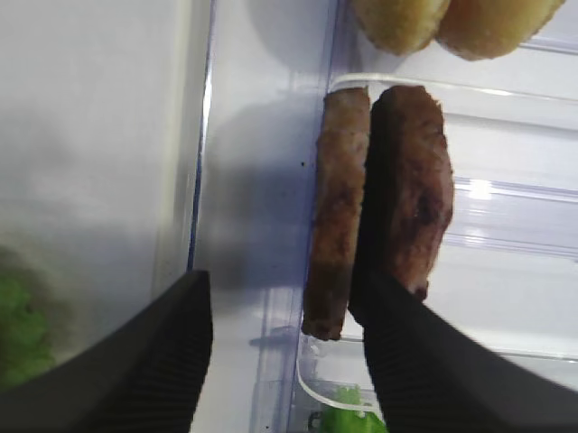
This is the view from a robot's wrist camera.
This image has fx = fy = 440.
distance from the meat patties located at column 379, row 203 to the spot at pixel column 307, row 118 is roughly 0.089 m
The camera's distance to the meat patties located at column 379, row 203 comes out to 0.139 m.
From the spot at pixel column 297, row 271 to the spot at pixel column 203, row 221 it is 0.054 m.
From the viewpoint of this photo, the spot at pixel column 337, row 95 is 0.144 m away.
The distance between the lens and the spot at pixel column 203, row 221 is 0.219 m.
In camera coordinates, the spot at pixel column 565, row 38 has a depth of 0.215 m.
